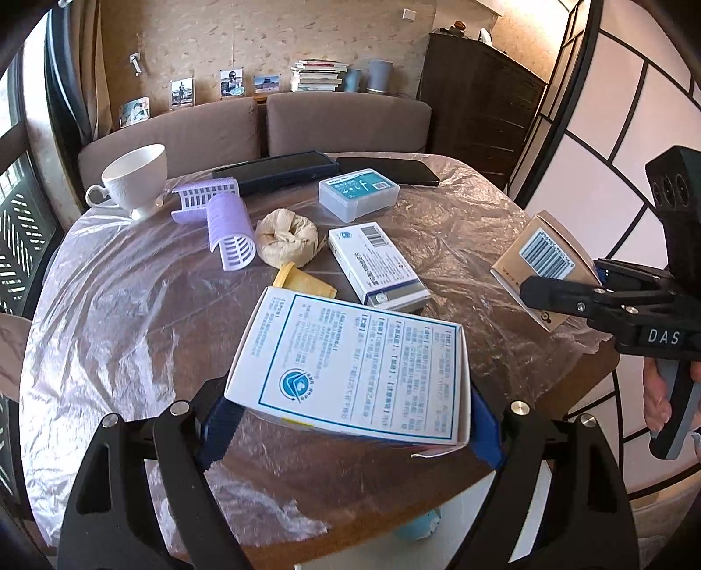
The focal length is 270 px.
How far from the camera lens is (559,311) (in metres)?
0.115

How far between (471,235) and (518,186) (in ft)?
4.361

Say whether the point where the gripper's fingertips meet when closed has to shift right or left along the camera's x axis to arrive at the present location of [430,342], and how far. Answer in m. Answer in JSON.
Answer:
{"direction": "right", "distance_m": 0.029}

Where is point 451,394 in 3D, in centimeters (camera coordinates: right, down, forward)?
(3.3, 3.5, 7.7)

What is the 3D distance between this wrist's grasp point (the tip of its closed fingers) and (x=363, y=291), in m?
0.078

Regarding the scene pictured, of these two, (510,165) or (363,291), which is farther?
(510,165)

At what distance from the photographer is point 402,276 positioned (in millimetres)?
213

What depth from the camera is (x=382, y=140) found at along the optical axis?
1341 mm

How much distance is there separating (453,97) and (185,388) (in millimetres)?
1765

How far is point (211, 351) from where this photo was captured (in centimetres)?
16.8

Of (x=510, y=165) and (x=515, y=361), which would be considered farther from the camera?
(x=510, y=165)

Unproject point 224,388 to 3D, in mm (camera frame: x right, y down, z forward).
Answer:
(-41, 34, 79)

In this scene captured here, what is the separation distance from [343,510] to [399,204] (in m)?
0.305

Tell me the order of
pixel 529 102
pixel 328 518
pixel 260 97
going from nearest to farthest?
pixel 328 518, pixel 260 97, pixel 529 102

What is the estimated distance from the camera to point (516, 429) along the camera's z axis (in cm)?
6.1

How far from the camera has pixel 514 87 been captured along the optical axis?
1.117 meters

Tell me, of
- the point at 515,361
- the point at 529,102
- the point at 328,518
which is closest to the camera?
the point at 328,518

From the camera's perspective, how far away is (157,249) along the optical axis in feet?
0.722

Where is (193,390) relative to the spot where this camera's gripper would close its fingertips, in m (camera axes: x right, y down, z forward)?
(-0.101, 0.033, 0.017)

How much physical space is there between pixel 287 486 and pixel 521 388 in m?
0.187

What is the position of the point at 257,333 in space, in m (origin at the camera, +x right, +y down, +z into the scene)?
(-0.030, 0.016, 0.086)

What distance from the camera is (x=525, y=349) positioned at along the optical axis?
199 mm

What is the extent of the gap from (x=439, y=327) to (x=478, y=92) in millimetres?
1687

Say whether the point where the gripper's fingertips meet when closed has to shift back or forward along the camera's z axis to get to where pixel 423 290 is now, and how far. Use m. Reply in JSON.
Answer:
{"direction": "forward", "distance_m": 0.076}

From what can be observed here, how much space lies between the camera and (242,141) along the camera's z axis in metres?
1.065

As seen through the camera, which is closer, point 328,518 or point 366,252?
point 328,518

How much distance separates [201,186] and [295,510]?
281mm
